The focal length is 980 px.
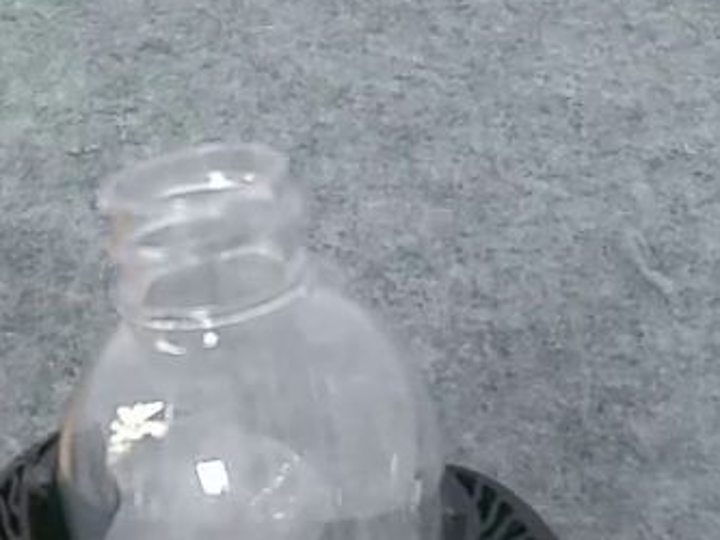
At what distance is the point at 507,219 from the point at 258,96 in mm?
100

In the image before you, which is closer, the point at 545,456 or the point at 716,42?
the point at 545,456

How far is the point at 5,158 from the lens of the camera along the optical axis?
334 mm

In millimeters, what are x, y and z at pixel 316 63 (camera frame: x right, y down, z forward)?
(-16, -75, 362)

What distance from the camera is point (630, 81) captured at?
361 mm

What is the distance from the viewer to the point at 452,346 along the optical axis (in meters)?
0.290

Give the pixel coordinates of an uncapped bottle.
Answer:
(208,305)

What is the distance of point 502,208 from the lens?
325 millimetres

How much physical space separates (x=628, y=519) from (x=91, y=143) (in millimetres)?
212

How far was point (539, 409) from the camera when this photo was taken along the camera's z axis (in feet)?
0.910

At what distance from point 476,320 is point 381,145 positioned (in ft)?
0.253

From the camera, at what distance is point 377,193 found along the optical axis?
326 mm

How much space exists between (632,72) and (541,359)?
0.425 ft

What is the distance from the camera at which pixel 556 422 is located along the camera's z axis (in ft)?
0.903

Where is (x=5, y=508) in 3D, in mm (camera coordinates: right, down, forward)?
(-42, 28, 112)

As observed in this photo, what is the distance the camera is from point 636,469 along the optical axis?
0.876ft
